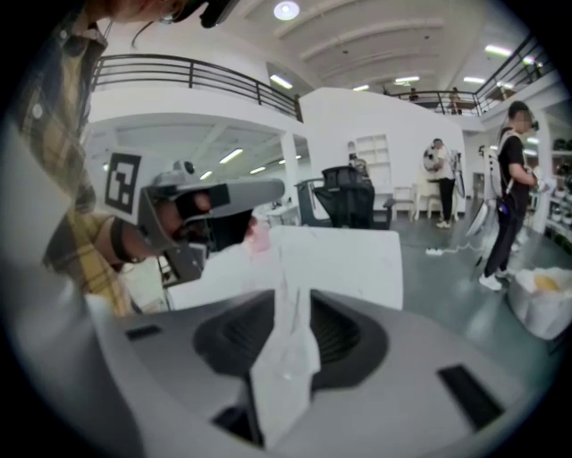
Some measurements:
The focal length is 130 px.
1. Could you check if pixel <369, 263> is closer to the camera than 0.8 m? Return a boolean.
True
2. Could you check if pixel <258, 116> is closer to the camera than 1 m? Return a boolean.
False
3. Could you check if pixel <212, 194> is closer to the camera than 0.06 m? Return a boolean.
False
4. Could you check if pixel <231, 115> is closer to the camera than 3 m? Return a boolean.
True
5. Could you check if pixel <268, 125> is closer to the camera than 1 m? Return a boolean.
False
6. Could you check if pixel <296, 165> is closer to the camera than 5 m? Return a boolean.
True
